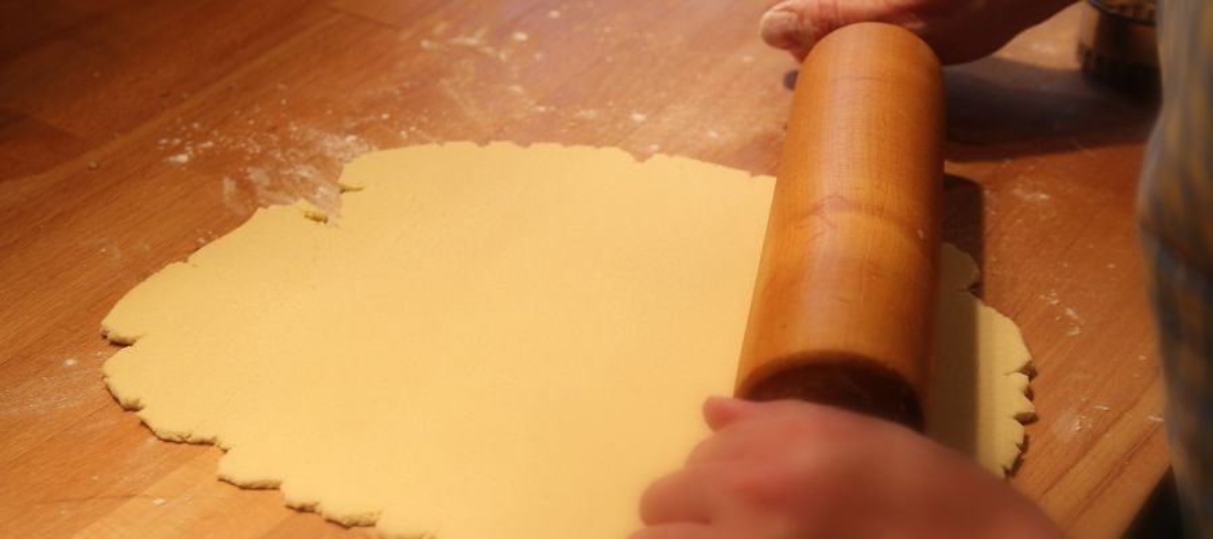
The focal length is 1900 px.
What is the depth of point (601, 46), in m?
1.29
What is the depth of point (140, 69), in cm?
126.9
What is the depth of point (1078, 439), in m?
0.97
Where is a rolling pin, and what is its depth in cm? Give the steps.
Position in the image: (853, 229)
Opposite edges: (829, 403), (878, 23)
Apparent size = sqrt((878 - 829)^2 + (403 - 23)^2) = 383 px
Real size: about 19.0 cm
Distance = focal length * real size / apparent size = 1900 * 19.0 / 383 = 94.3 cm
